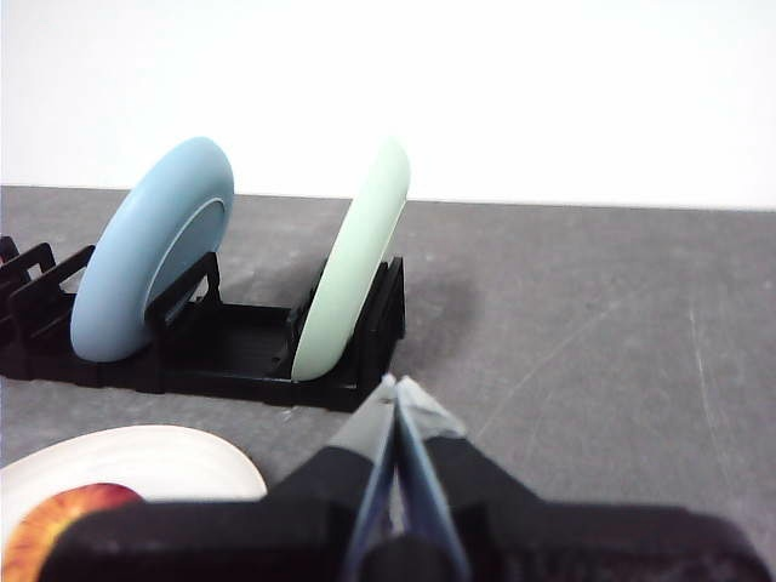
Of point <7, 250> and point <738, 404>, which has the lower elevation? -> point <738, 404>
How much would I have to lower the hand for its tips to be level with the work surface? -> 7.8 in
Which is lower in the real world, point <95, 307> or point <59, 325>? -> point <59, 325>
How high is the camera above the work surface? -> 11.3 in
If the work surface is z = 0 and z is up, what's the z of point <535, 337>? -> 0.0 in
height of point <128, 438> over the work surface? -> 0.9 in
